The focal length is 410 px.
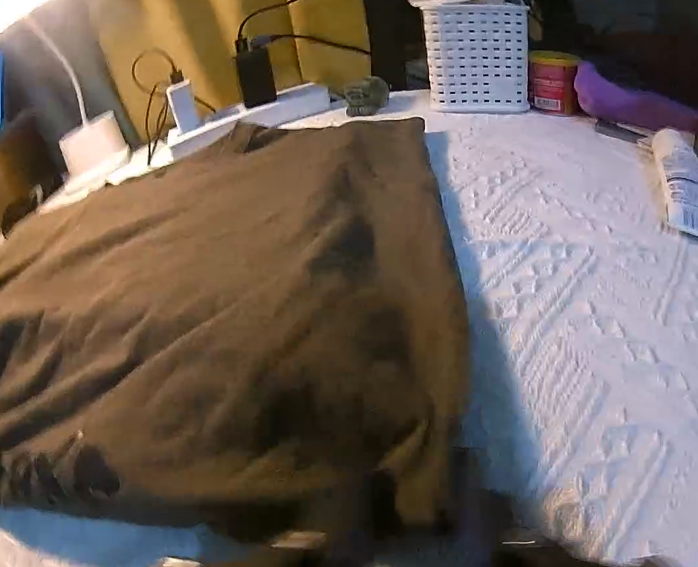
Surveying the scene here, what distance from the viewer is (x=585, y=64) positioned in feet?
0.997

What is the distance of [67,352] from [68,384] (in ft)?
0.107

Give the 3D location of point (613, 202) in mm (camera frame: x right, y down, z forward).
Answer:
(164, -60, 216)

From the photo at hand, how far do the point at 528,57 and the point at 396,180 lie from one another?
0.726ft

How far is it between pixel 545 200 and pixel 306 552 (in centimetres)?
23.0

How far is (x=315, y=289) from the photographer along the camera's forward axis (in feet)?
0.573

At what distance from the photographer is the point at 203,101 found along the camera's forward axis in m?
0.472

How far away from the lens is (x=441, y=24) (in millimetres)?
314

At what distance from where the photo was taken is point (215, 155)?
1.189ft

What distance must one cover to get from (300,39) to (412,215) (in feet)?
1.119

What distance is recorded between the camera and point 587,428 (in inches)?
4.55

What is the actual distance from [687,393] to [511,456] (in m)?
0.080

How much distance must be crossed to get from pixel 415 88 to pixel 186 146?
27.8 centimetres

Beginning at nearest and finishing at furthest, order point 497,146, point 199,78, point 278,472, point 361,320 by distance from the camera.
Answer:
point 278,472
point 361,320
point 497,146
point 199,78

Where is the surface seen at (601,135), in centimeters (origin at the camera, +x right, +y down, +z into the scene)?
(21.7, -14.6, 30.0)

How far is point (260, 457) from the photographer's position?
122mm

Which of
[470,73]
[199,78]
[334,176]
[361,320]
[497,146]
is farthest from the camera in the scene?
[199,78]

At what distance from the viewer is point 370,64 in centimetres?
44.4

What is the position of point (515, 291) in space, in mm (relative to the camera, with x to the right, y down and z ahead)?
(74, 2, 172)

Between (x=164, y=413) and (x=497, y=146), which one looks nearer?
(x=164, y=413)

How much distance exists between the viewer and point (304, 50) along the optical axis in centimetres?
43.5

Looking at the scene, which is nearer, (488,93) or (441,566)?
(441,566)

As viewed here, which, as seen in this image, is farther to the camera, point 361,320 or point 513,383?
point 361,320
